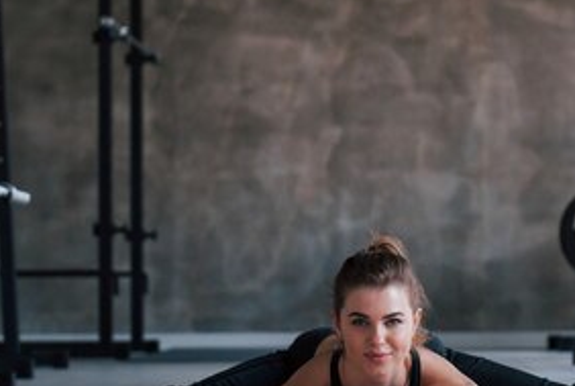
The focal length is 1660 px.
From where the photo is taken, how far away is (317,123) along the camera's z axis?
1088cm

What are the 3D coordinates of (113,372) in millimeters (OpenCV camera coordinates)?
(-772, 796, 7406)

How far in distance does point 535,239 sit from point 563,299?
1.40 ft

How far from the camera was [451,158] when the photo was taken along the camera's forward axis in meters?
10.8

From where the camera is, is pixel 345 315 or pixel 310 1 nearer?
pixel 345 315

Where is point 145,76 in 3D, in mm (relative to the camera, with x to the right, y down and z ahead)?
(-926, -761, 10948)

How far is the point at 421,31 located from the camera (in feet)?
35.5

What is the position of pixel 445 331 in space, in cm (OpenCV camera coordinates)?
(103, 90, 1074)

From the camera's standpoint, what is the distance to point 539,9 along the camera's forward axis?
35.4ft

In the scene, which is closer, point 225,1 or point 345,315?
point 345,315

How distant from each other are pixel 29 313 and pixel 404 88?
2.85m

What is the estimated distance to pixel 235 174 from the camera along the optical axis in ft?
35.8

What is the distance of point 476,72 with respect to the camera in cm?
1080

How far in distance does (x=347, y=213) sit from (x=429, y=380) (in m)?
7.47

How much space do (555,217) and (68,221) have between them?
10.4 feet

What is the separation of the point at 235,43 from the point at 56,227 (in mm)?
1674

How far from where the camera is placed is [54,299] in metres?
10.9

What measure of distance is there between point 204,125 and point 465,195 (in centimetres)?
176

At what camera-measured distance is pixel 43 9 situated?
11.0 m

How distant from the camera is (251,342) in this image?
1038 cm
